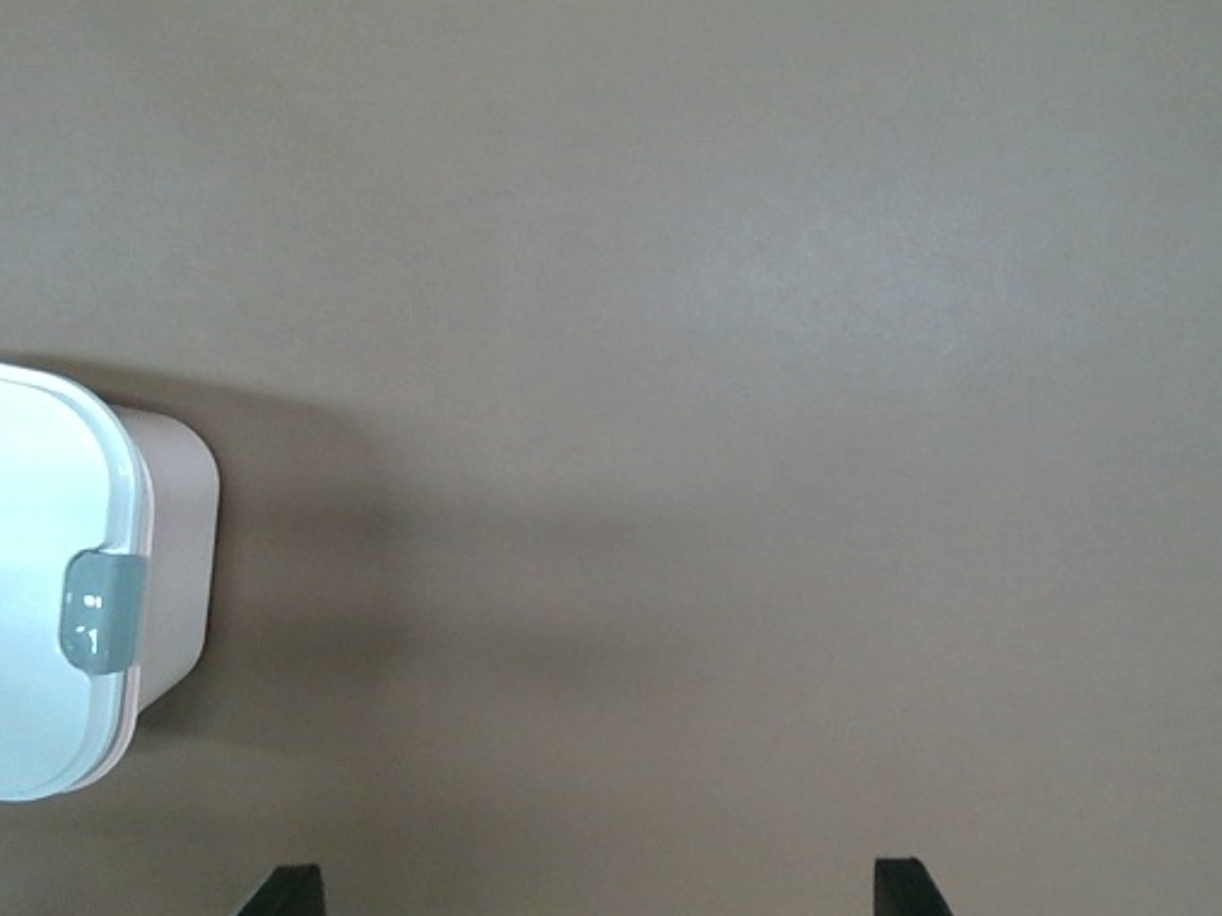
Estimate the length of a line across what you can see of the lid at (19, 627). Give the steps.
Real size ~ 24.1 cm
Opposite edges: (19, 370), (19, 799)
Size in pixels = 799 - 370 = 429 px
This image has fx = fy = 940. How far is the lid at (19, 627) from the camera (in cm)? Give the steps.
Distance from the camera = focal length * real size / size in pixels = 940 * 24.1 / 429 = 52.8 cm
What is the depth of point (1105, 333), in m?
0.608
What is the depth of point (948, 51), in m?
0.582
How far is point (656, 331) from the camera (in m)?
0.619
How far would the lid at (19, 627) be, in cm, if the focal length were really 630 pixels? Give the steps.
Distance from the camera = focal length * real size / size in pixels = 630 * 24.1 / 429 = 35.4 cm
